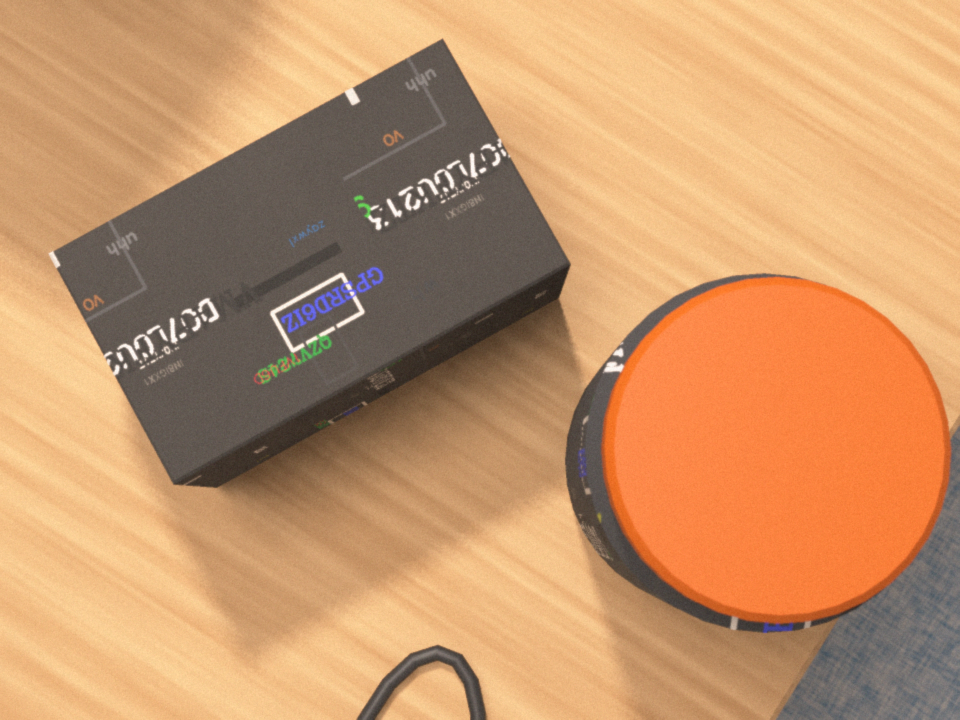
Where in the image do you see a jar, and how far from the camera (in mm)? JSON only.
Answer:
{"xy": [760, 453], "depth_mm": 379}

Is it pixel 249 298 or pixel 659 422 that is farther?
pixel 249 298

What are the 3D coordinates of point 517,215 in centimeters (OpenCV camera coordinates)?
(1.0, -3.7, 43.8)

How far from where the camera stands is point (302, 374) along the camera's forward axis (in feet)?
1.427

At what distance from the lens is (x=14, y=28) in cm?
51.7

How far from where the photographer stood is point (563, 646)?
501 millimetres

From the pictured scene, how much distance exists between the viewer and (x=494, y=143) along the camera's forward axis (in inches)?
17.32

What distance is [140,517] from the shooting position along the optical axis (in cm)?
50.4

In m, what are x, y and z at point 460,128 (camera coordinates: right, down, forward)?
(-0.005, -0.059, 0.440)

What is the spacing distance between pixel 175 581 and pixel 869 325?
22.5 cm

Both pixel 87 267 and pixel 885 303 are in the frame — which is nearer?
pixel 87 267

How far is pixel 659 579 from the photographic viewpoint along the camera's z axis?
394 millimetres

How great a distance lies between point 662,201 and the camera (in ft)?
1.679

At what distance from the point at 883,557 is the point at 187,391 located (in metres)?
0.176

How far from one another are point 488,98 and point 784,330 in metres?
0.164

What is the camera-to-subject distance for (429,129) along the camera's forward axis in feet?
1.445

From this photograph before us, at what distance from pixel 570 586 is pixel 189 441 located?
129 mm

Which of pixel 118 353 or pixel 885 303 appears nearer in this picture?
pixel 118 353
